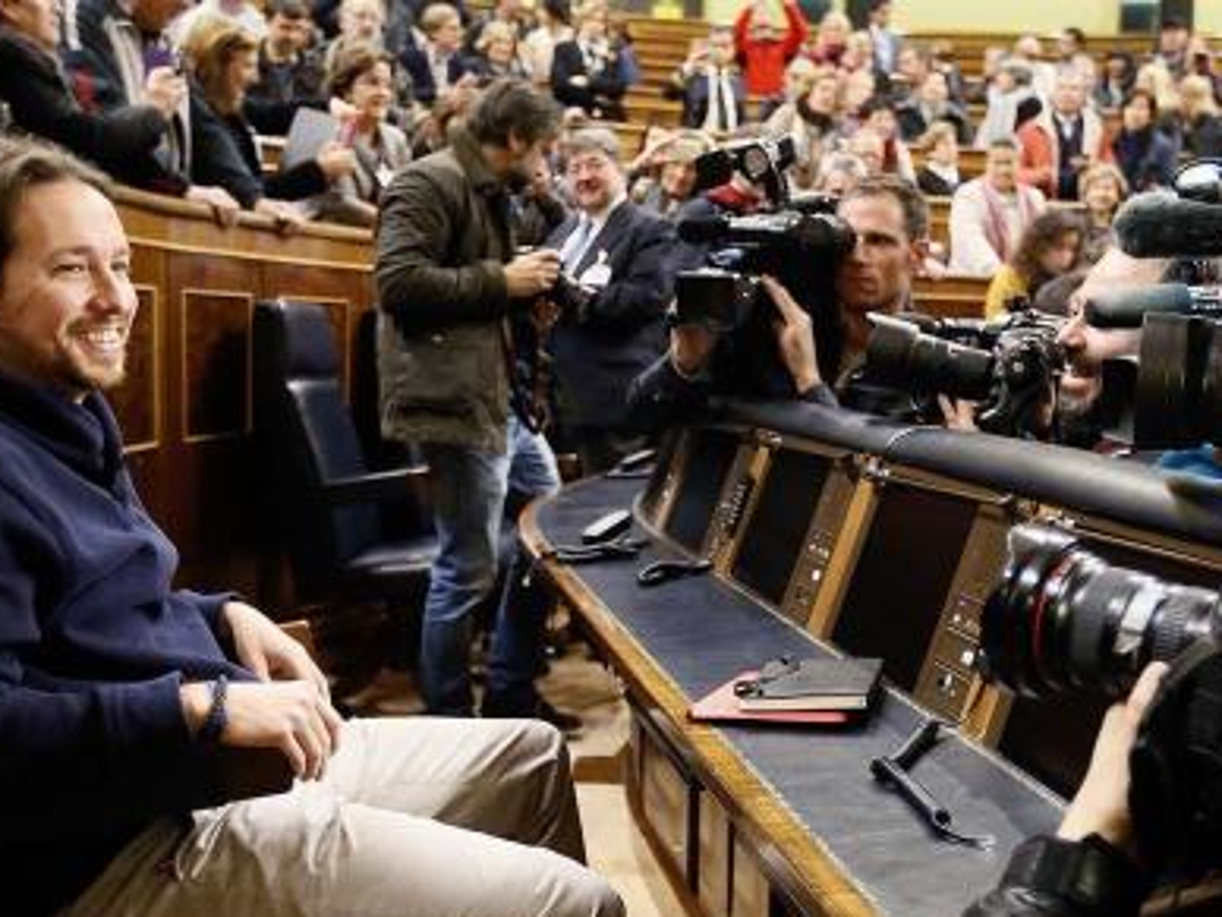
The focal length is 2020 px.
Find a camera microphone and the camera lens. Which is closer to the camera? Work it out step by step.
Camera microphone: at (1182, 304), depth ≈ 155.5 cm
Camera lens: at (1081, 619), depth ≈ 130.8 cm
Compare the depths: 130.8 < 155.5
Closer: camera lens
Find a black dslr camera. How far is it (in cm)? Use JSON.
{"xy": [1207, 691], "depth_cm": 116.2}
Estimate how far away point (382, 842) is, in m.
1.538
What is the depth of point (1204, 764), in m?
1.186
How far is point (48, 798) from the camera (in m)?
1.427
